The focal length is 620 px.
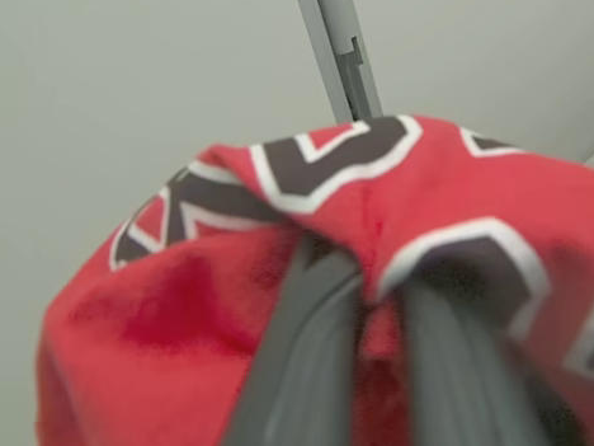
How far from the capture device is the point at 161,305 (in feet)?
0.332

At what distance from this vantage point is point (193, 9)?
58.5 centimetres

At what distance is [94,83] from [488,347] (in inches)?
21.26

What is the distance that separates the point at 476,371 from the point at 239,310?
0.045 metres

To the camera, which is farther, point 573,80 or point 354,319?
point 573,80

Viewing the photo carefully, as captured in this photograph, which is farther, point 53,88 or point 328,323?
point 53,88

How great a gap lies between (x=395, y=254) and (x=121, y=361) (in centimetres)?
4.8

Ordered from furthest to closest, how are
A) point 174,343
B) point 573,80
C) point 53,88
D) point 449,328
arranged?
point 573,80, point 53,88, point 174,343, point 449,328

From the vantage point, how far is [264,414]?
0.213 feet

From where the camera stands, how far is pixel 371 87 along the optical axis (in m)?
0.733

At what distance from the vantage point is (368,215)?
0.269 ft

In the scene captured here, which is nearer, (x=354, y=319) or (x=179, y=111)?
(x=354, y=319)

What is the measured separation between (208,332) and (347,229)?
3.2 centimetres

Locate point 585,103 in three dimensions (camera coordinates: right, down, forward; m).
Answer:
(0.515, -0.208, 1.027)

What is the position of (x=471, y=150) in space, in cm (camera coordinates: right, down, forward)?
(2.6, -1.0, 8.9)

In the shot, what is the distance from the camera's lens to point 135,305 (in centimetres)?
10.1

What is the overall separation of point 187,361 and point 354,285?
3.5cm

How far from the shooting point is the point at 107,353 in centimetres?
10.2

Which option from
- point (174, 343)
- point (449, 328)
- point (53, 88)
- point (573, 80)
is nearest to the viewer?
point (449, 328)

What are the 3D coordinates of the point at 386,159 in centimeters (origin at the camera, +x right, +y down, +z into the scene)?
(1.3, -0.9, 8.8)

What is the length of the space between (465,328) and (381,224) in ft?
0.062

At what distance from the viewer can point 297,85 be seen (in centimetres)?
67.3

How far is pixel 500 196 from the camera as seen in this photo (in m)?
0.076
